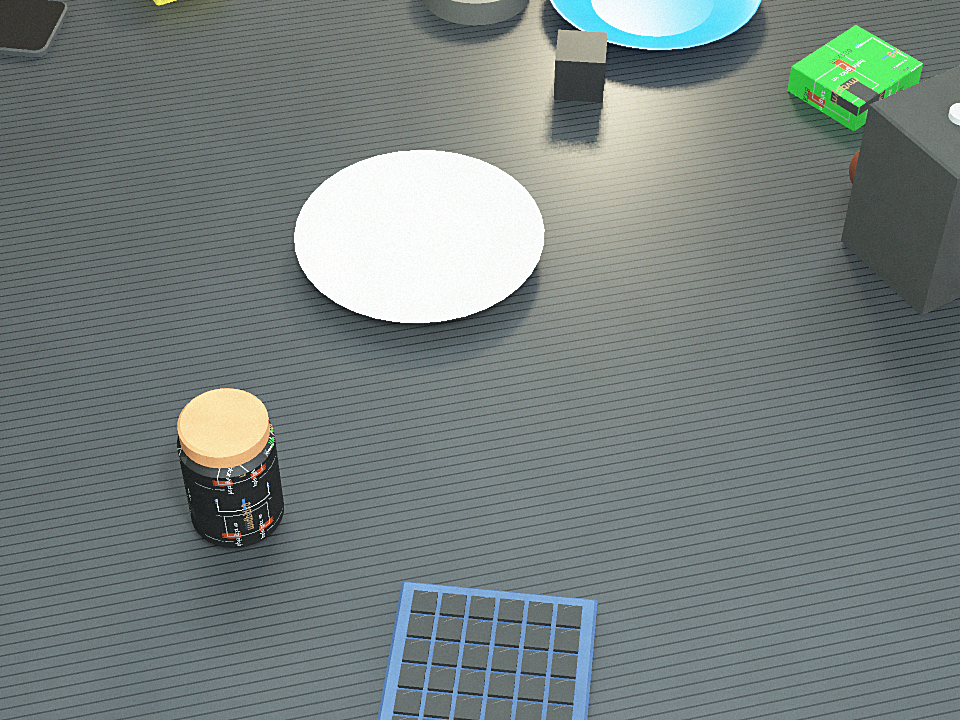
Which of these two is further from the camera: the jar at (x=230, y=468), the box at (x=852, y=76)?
the box
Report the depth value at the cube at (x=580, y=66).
1.50 m
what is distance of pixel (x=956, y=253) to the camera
1.31 m
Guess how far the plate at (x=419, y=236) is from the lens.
1.41 m
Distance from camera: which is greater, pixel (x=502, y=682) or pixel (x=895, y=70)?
pixel (x=895, y=70)
